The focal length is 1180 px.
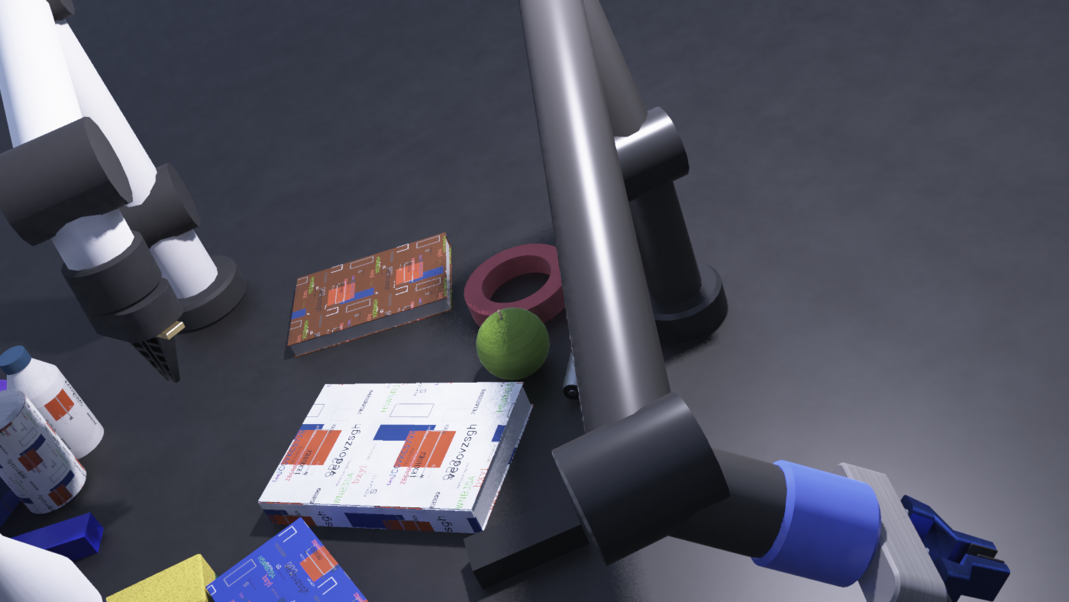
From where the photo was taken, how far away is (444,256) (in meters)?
1.304

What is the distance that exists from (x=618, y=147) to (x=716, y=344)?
0.216m

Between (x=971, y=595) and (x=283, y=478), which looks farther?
(x=283, y=478)

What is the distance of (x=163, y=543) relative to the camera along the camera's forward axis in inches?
43.85

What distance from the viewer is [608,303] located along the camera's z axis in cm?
65.8

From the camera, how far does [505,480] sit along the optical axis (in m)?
1.036

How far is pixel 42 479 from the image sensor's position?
1.175 meters

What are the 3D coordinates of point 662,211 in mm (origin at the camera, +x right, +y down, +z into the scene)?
(112, -78, 1030)

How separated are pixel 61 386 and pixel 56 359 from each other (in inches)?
8.76

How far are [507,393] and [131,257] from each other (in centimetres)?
34.9

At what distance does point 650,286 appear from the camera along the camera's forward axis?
3.586ft

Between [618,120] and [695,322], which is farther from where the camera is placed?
[695,322]

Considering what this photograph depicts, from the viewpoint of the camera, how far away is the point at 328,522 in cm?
105.7

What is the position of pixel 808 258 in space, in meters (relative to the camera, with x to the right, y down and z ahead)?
(0.264, -0.041, 1.137)

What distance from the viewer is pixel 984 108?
1.232m

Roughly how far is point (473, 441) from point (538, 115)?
347 mm

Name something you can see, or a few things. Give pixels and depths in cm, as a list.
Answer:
- book (400,457): 105.5 cm
- can (36,457): 116.4 cm

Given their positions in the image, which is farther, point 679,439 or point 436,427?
point 436,427
